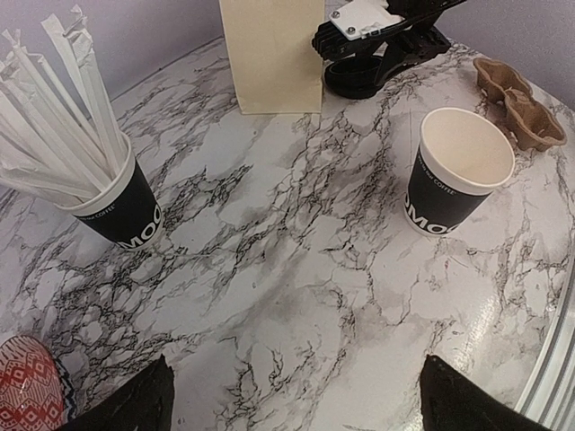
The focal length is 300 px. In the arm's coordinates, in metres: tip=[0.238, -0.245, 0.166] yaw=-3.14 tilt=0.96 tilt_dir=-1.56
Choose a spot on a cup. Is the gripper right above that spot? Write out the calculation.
Cup: pixel (465, 157)
Going straight down, the gripper lands at: (300, 382)
Offset right in the picture ~ 0.162 m
Offset up in the picture ~ 0.178 m
Picture right, in the arm's axes = (cos(yaw), sin(yaw)) = (cos(-3.14), sin(-3.14)) = (-1.000, -0.002)
Picture up, in the arm's axes = (-sin(yaw), cos(yaw)) = (0.002, -1.000)
Move = offset right * picture right + offset up * picture up = 0.162 * (-1.000, -0.002) + 0.178 * (0.002, -1.000) = (-0.162, -0.178) m
New position = tip + move = (0.238, -0.245) + (-0.162, -0.178) = (0.076, -0.423) m
Distance to move = sqrt((-0.162)**2 + (-0.178)**2) = 0.241 m
Lined up (within 0.02 m)? 0.241 >= 0.02, so no
